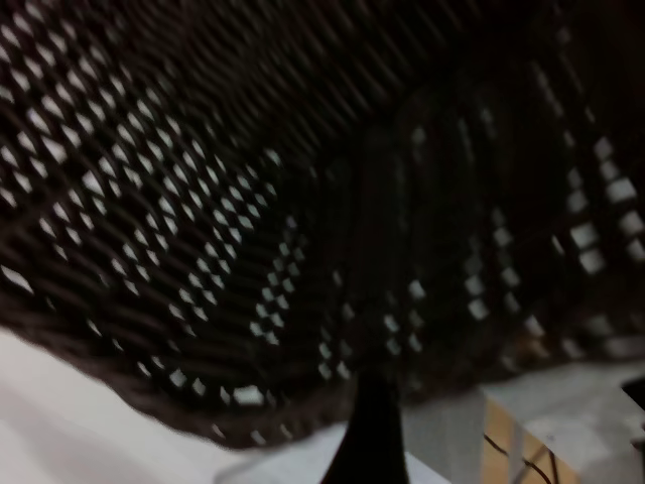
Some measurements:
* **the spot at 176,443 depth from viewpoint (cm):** 44.6
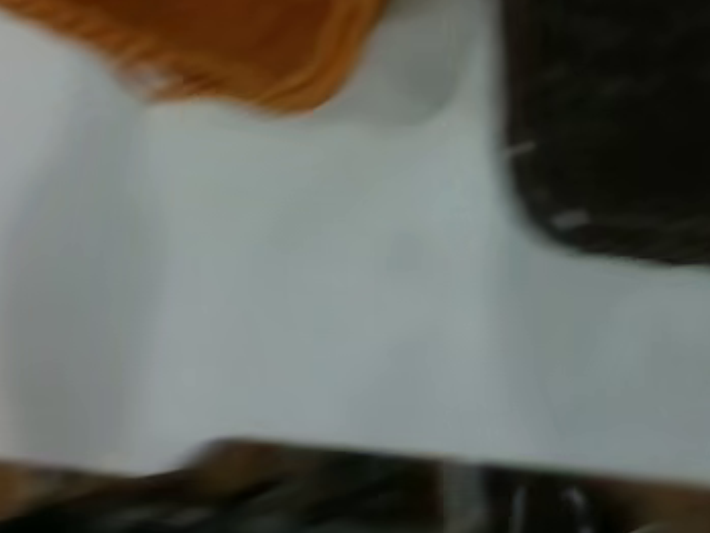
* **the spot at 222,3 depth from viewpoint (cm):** 58.3
